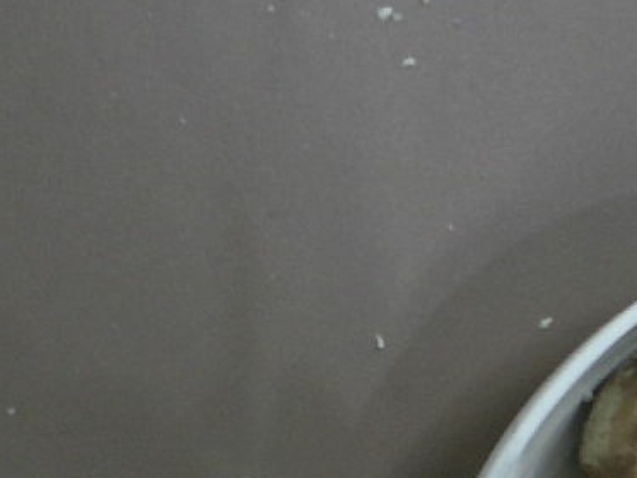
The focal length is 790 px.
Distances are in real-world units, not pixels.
| the point at [490, 173] to the point at [257, 186] dist | 2.1 inches |
| distance from the point at [330, 164] to the point at [378, 390] | 1.9 inches |
| sensor-to-point at [79, 364] distance | 6.1 inches |
| distance between the point at [79, 364] and the point at [554, 147] | 4.5 inches |
| the point at [378, 390] camera range | 6.7 inches |
| the point at [590, 477] depth from viewpoint | 6.5 inches |
| depth to the point at [257, 186] | 6.5 inches |
